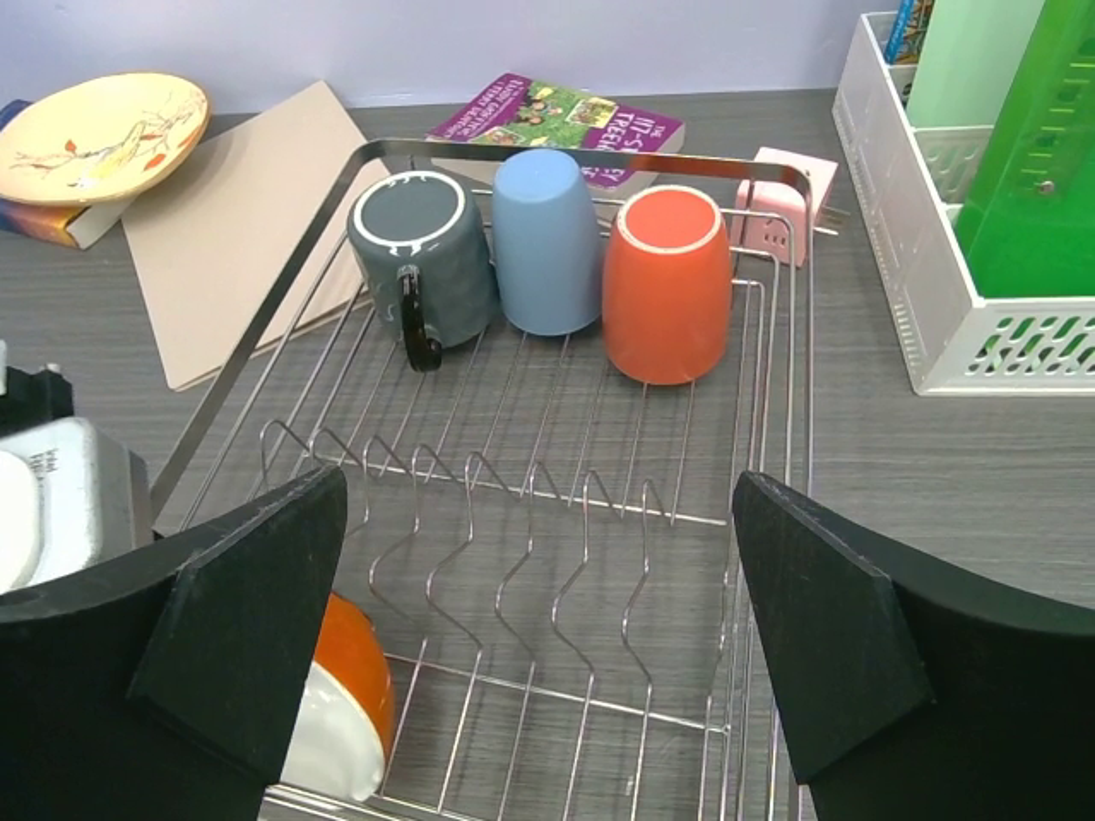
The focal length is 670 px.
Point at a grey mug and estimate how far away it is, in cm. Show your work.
Pixel: (423, 240)
Edges: (395, 175), (458, 345)
Apparent size = sqrt((458 - 395)^2 + (345 - 175)^2) = 181 px
Actual size ≈ 11.7 cm
Distance = focal length * actual size / apparent size = 670 * 11.7 / 181 = 43.3 cm
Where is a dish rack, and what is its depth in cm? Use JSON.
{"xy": [565, 445], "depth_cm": 44.6}
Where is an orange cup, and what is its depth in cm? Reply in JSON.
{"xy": [671, 283], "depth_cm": 36.9}
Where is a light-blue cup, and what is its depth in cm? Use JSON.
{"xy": [548, 240], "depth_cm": 40.6}
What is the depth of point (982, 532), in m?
0.39
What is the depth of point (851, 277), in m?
0.51
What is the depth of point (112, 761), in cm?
7.3
